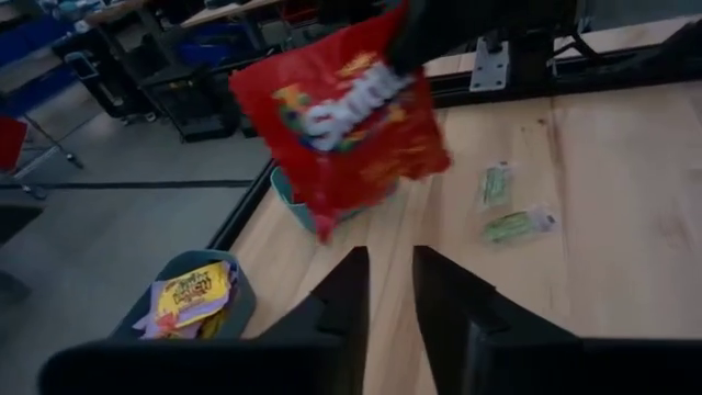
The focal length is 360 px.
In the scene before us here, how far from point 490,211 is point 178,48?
3.43 meters

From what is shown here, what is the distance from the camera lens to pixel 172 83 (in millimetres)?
2622

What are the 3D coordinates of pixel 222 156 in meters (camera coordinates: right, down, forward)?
(-0.949, -0.320, 2.562)

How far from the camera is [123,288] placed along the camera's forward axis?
1806mm

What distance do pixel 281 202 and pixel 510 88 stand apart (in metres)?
0.36

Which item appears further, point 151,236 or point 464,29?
point 151,236

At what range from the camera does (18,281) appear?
81.43 inches

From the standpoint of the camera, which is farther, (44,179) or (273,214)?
(44,179)

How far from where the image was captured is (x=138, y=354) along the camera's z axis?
36 mm

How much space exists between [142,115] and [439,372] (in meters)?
4.23

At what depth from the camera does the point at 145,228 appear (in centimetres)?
216.0

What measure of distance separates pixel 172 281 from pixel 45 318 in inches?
81.96

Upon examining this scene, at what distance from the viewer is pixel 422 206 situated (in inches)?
16.45

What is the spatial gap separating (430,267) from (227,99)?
9.208ft

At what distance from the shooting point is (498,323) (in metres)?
0.06

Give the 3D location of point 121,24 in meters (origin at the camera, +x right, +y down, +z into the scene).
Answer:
(-2.109, -1.598, 3.191)

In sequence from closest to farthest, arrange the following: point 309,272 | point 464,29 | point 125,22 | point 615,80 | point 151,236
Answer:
point 464,29 < point 309,272 < point 615,80 < point 151,236 < point 125,22

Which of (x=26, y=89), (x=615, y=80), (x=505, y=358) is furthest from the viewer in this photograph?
(x=26, y=89)

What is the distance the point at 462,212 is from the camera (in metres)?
0.39

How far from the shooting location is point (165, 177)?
8.539ft

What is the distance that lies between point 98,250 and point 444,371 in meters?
2.62

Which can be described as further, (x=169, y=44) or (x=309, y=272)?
(x=169, y=44)

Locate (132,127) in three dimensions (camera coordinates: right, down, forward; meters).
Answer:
(-2.301, -0.758, 3.664)
